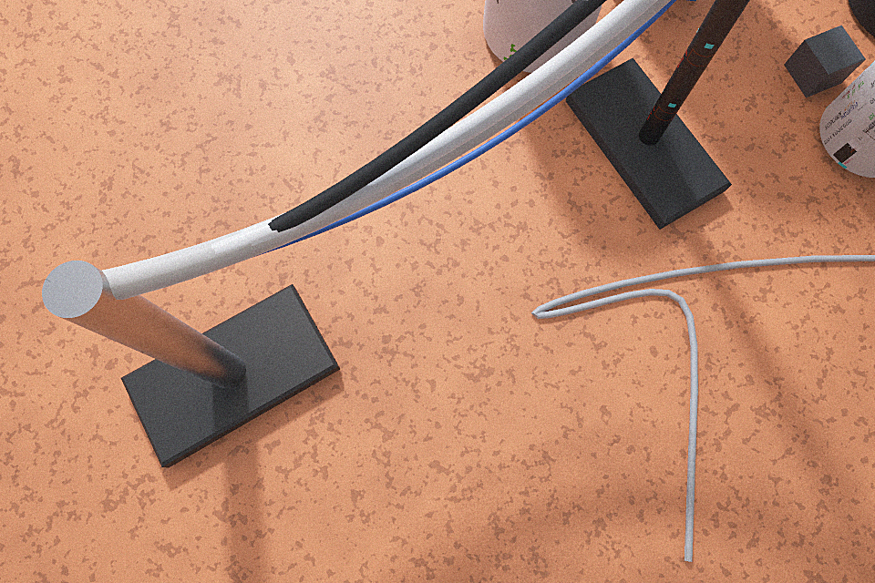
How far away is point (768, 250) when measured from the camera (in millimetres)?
444

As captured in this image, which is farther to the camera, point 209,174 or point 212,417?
point 209,174

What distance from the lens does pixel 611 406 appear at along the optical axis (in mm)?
415

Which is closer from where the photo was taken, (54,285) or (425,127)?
(54,285)

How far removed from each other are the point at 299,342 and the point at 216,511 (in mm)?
112

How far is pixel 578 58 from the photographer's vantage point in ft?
0.918

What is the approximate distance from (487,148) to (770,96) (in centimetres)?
27.7

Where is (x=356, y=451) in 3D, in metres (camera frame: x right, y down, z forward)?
(-0.050, 0.098, 0.407)

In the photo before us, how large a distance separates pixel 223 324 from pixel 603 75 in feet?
1.009

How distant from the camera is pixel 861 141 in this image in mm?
427

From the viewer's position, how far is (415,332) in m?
0.428

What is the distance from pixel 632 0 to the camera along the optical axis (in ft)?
0.886

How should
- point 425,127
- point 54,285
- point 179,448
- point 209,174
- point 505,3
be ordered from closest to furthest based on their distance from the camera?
1. point 54,285
2. point 425,127
3. point 179,448
4. point 505,3
5. point 209,174

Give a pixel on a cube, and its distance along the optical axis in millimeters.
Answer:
(824, 61), 449 millimeters

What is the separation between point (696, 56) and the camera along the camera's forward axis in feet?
1.172

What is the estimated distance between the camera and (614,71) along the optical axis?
0.464 m

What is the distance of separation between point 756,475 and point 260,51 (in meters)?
0.442

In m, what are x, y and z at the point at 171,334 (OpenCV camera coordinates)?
(-0.118, 0.019, 0.293)
